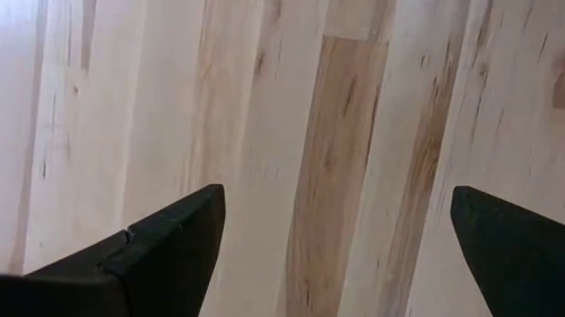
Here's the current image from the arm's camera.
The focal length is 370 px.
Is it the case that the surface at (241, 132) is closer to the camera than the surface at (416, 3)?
No.
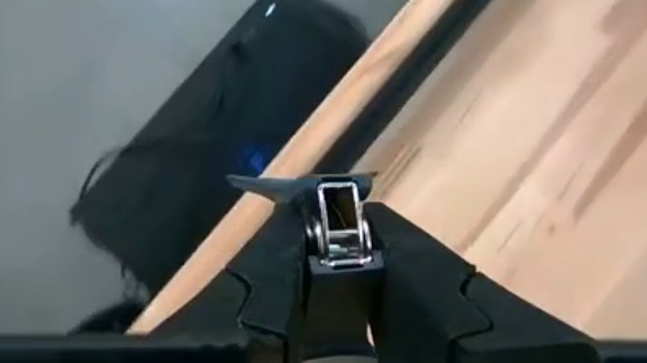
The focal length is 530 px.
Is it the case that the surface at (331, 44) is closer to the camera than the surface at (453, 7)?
No.
